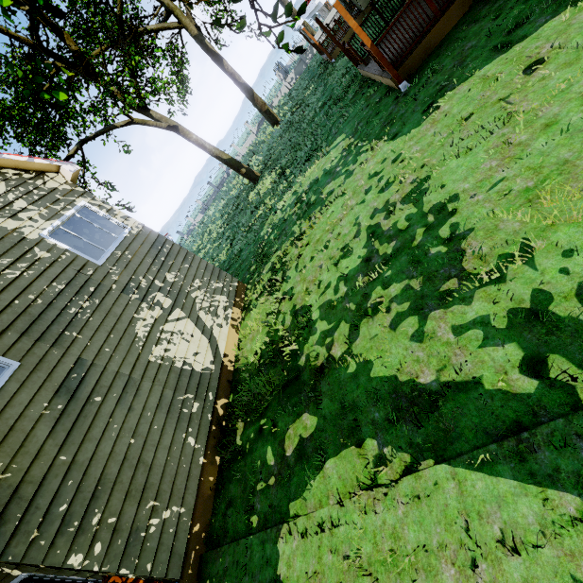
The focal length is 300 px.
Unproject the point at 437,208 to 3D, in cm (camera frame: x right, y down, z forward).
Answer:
(230, -131, 482)

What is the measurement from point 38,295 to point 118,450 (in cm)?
355

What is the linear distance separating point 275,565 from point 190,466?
9.03 feet

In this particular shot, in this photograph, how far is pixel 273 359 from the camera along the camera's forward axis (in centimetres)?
610

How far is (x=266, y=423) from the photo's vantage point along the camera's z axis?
18.7 feet

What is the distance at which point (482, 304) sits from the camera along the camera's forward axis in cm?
345

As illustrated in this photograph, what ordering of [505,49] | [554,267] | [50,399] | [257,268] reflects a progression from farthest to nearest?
[257,268]
[505,49]
[50,399]
[554,267]

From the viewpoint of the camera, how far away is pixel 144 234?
926 cm

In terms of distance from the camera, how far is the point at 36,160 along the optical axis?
7970 mm

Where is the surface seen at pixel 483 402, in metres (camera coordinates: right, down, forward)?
(1.85, 1.07, 2.93)

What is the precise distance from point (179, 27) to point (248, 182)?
11.9m

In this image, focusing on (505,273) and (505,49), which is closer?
(505,273)

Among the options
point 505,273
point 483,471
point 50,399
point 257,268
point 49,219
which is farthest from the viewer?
point 257,268

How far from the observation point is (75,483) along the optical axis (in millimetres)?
4695

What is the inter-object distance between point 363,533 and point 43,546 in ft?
14.3

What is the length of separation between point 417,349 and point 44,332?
262 inches

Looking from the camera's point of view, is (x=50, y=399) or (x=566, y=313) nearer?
(x=566, y=313)

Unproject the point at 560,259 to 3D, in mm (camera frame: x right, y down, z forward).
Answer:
(2674, -317, 3037)

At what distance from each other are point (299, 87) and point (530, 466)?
33.0 m

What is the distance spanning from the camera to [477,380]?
3090 millimetres

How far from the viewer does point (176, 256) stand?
9610mm

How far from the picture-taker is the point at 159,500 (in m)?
5.28

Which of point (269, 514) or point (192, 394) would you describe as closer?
point (269, 514)
